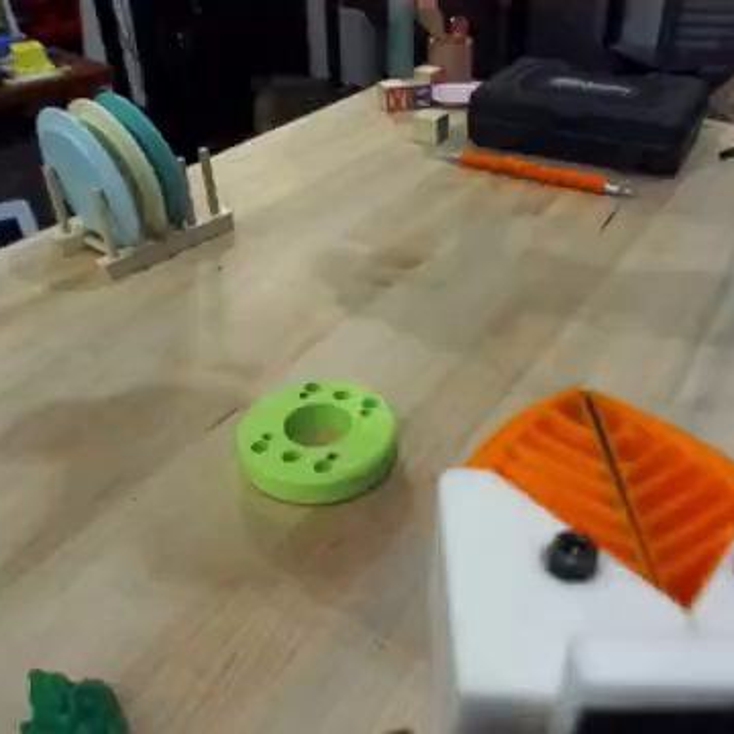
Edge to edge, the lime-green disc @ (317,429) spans 3 inches.
